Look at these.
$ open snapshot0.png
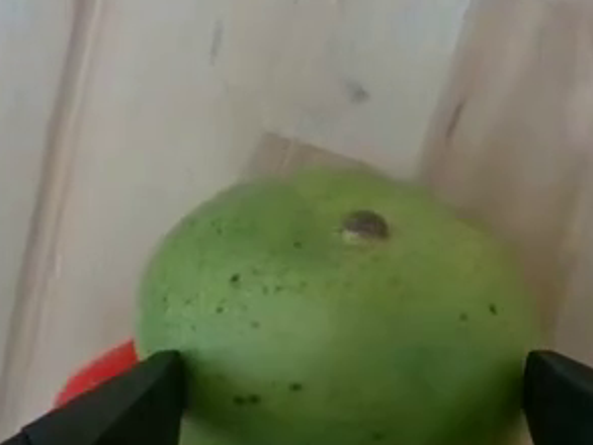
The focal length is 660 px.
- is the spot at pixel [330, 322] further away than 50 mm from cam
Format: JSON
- {"answer": true}
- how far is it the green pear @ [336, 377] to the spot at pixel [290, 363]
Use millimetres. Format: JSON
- {"answer_mm": 7}
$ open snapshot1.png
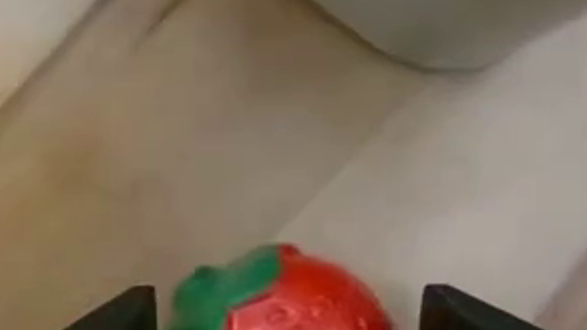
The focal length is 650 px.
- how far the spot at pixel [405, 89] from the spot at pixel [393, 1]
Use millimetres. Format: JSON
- {"answer_mm": 23}
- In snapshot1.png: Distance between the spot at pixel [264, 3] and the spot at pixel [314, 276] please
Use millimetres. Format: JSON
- {"answer_mm": 56}
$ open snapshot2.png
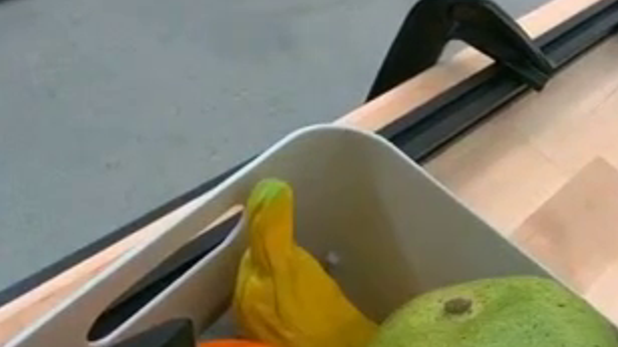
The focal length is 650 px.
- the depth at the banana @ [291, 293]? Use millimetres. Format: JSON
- {"answer_mm": 195}
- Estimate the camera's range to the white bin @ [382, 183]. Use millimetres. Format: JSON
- {"answer_mm": 209}
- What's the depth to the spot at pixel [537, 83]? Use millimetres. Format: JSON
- {"answer_mm": 338}
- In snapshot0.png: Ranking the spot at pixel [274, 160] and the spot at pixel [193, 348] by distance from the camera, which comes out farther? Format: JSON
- {"answer": "spot at pixel [274, 160]"}
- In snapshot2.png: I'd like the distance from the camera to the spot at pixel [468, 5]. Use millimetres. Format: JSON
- {"answer_mm": 341}
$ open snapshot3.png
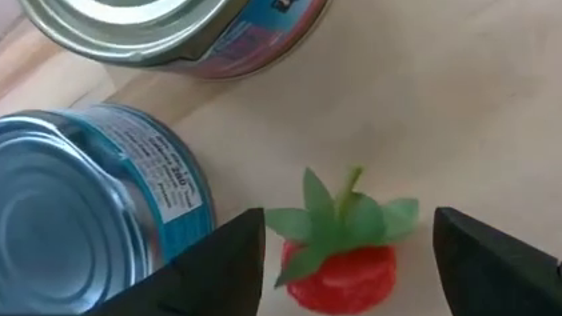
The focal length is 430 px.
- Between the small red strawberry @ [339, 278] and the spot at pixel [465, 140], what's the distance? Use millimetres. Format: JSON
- {"answer_mm": 52}
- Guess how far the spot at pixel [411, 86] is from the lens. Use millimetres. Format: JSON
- {"answer_mm": 119}
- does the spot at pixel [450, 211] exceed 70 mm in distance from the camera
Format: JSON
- {"answer": true}
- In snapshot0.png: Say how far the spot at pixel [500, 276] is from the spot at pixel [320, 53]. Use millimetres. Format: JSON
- {"answer_mm": 76}
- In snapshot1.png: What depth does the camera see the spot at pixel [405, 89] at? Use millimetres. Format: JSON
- {"answer_mm": 126}
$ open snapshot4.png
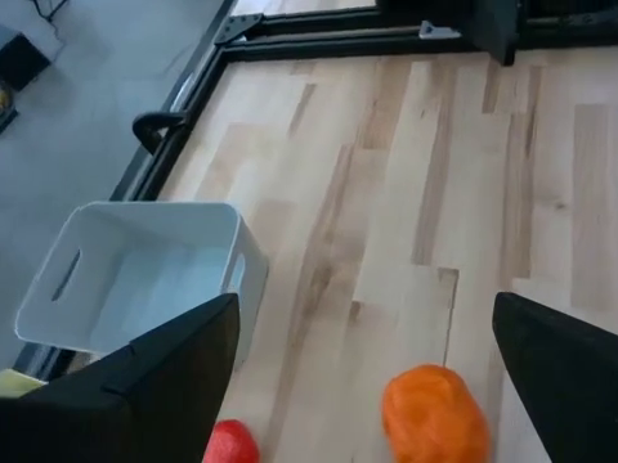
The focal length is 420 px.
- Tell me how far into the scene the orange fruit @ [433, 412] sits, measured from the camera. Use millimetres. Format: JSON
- {"answer_mm": 252}
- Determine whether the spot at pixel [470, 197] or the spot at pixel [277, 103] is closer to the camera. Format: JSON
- {"answer": "spot at pixel [470, 197]"}
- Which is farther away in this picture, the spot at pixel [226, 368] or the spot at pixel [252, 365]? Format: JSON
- {"answer": "spot at pixel [252, 365]"}
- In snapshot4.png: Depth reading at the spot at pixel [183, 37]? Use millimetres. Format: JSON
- {"answer_mm": 2434}
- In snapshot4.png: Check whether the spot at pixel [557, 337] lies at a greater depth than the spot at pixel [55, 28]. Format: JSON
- {"answer": false}
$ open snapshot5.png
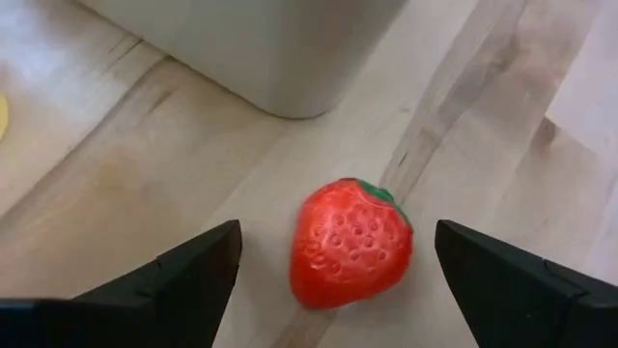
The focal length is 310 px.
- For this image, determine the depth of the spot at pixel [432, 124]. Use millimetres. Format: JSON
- {"answer_mm": 136}
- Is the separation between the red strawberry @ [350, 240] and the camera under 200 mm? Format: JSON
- {"answer": true}
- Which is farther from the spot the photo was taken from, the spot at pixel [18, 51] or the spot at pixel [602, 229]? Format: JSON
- {"answer": "spot at pixel [602, 229]"}
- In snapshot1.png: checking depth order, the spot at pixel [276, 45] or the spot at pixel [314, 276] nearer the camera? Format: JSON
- {"answer": "spot at pixel [314, 276]"}
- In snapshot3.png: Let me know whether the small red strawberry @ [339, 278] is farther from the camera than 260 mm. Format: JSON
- {"answer": false}
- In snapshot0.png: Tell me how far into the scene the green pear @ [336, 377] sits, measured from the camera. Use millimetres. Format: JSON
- {"answer_mm": 95}
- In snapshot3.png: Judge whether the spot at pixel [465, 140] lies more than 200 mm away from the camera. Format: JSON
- {"answer": false}
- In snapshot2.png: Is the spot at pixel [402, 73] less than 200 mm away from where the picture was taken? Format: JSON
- {"answer": false}
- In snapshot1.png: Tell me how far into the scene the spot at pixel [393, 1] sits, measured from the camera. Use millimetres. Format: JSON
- {"answer_mm": 107}
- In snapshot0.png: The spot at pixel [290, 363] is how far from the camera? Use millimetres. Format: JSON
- {"answer_mm": 96}
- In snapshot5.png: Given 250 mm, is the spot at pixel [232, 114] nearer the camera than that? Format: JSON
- {"answer": true}
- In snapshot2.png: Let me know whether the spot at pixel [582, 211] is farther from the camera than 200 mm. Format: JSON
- {"answer": true}
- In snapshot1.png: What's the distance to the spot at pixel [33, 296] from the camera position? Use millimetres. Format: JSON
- {"answer_mm": 111}
